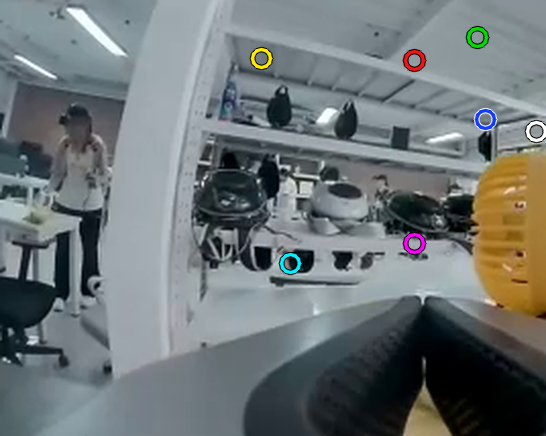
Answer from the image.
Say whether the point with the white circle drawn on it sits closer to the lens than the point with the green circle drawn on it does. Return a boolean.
false
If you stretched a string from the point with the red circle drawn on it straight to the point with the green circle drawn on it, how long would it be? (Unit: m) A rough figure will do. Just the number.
0.9
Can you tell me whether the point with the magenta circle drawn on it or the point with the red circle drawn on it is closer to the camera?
point with the magenta circle drawn on it
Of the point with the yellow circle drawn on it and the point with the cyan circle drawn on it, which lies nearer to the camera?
point with the yellow circle drawn on it
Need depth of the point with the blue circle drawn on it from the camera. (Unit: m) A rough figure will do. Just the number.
1.8
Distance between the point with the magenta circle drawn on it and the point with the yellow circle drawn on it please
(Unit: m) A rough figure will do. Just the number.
1.2
